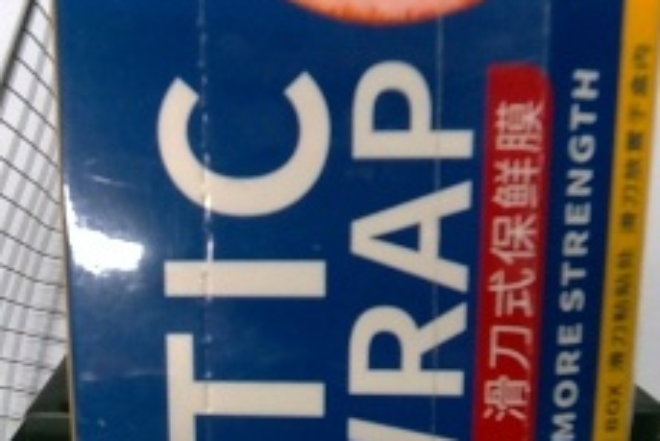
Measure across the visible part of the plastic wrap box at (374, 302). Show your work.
Real size ≈ 5.7 cm
Edge pixels: (67, 302), (638, 302)
Size in the image = 638 - 67 = 571 px
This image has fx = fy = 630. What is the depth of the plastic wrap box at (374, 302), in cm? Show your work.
Distance from the camera = focal length × real size / size in the image = 630 × 5.7 / 571 = 6.3 cm
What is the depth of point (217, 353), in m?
0.063
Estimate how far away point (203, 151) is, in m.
0.060
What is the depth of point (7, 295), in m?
0.311
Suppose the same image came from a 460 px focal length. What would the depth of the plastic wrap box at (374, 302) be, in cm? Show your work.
Distance from the camera = focal length × real size / size in the image = 460 × 5.7 / 571 = 4.6 cm
